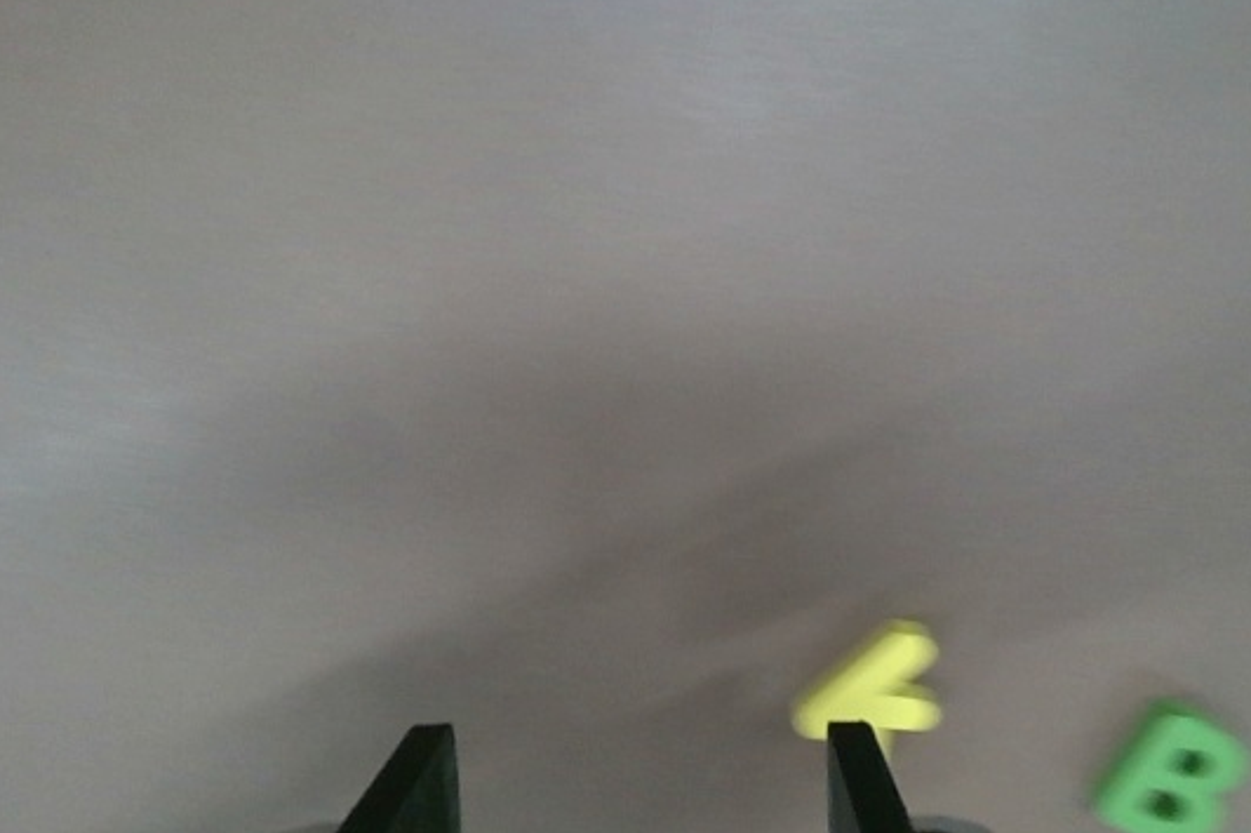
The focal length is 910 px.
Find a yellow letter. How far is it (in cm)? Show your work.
Position in the image: (871, 688)
Opposite edges: (845, 660), (907, 733)
Apparent span = sqrt((907 - 845)**2 + (733 - 660)**2) = 96 px
Real span ~ 2.0 cm
Distance = focal length * real span / apparent span = 910 * 2.0 / 96 = 19.0 cm
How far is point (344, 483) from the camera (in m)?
0.183
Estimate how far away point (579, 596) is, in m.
0.189
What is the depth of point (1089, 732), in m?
0.196
